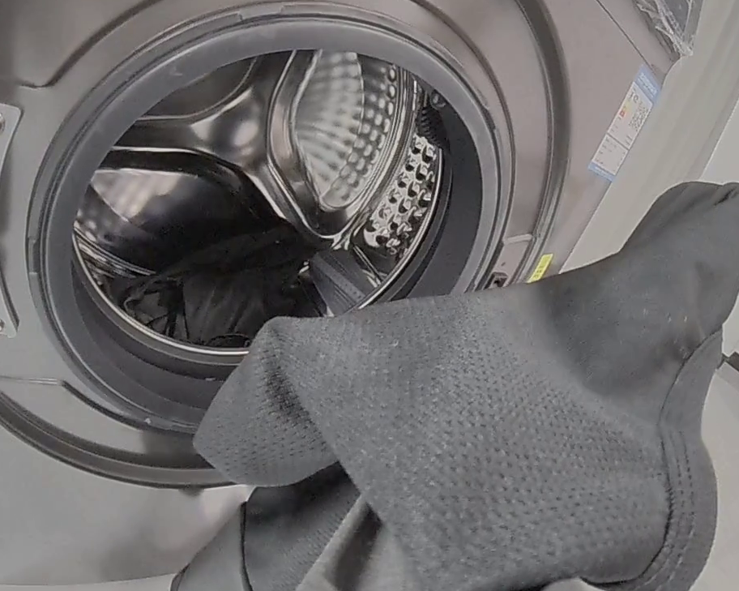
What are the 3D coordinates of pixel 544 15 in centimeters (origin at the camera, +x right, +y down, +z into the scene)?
(11.1, -18.0, 21.8)

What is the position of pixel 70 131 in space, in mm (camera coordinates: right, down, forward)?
(-136, -66, 160)

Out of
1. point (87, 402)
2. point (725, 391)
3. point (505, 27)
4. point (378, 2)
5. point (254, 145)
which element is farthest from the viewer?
point (725, 391)

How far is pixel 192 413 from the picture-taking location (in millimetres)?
313

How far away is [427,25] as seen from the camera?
0.20m

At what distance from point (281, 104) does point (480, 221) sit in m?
0.29

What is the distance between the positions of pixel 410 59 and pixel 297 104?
0.31m

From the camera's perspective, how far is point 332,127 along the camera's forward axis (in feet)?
1.74

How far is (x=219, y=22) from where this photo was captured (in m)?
0.16

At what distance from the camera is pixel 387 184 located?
614 millimetres

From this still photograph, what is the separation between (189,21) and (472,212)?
24.5cm

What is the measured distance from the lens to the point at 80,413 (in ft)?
0.86

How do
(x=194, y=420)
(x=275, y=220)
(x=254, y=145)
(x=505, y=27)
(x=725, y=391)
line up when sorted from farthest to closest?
(x=725, y=391) → (x=275, y=220) → (x=254, y=145) → (x=194, y=420) → (x=505, y=27)

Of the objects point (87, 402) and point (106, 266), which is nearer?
point (87, 402)

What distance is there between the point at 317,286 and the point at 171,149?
10.56 inches

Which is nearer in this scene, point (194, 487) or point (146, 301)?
point (194, 487)

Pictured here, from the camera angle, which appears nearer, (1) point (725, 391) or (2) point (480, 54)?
(2) point (480, 54)

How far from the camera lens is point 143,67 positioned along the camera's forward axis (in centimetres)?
15.6

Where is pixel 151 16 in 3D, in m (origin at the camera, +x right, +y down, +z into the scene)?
(-0.098, -0.114, 0.147)

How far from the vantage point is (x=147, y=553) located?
1.314 ft

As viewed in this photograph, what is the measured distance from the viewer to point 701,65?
1223 millimetres

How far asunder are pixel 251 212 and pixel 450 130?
1.133ft

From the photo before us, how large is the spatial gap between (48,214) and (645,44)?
0.44 m
